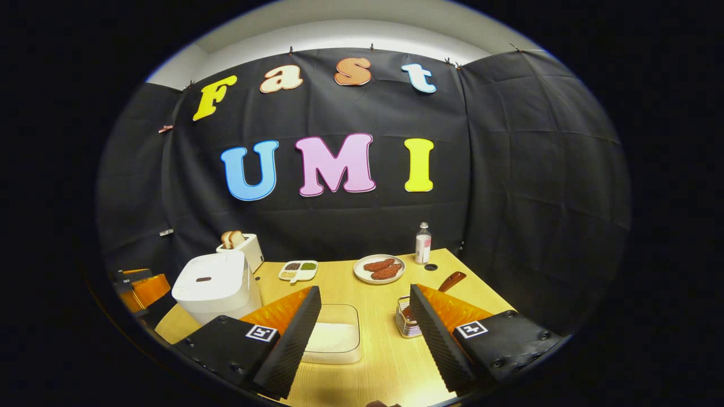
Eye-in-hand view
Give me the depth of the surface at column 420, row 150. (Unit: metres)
Roughly 0.882m from the viewpoint.
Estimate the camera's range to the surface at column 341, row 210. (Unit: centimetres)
Around 86.7cm.
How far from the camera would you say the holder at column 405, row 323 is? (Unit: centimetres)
It's 31.7cm away.
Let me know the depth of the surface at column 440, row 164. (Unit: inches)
36.0in.
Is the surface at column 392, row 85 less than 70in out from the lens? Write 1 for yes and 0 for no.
1
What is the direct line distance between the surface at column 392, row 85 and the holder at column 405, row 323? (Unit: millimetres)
1171mm or so.
